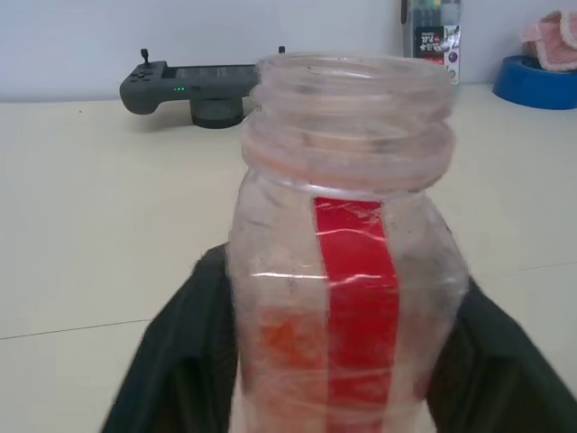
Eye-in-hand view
which is deeper pixel <296, 321> or pixel <224, 98>
Answer: pixel <224, 98>
Which is farther away in this picture, pixel <384, 373> or pixel <163, 89>?
Answer: pixel <163, 89>
ok so pixel <422, 400> and pixel <203, 118>, which one is further away from the camera in this shot
Answer: pixel <203, 118>
depth from camera for pixel <222, 279>
Give it in cm. Number only.
Answer: 7.3
